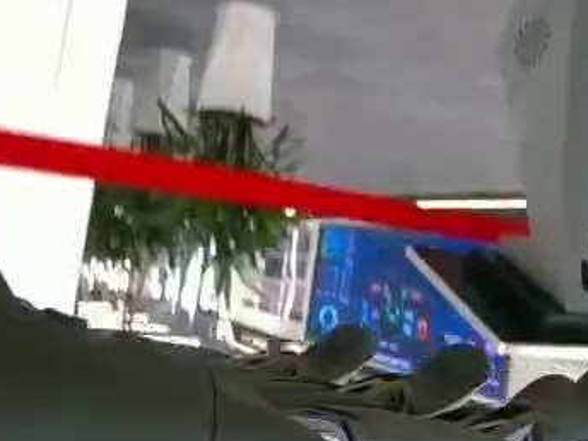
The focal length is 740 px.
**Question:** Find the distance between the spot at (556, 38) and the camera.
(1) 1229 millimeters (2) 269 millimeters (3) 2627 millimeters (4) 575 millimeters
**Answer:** (1)

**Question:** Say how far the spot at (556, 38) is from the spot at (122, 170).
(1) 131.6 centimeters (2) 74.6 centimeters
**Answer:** (2)

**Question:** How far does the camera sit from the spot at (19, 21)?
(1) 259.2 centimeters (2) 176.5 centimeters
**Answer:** (1)

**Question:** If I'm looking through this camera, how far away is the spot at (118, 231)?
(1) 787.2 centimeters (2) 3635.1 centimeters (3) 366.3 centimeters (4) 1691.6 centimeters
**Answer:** (3)

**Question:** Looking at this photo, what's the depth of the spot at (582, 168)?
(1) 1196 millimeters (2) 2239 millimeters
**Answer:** (1)

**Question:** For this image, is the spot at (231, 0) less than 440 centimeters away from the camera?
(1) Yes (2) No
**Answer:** (1)

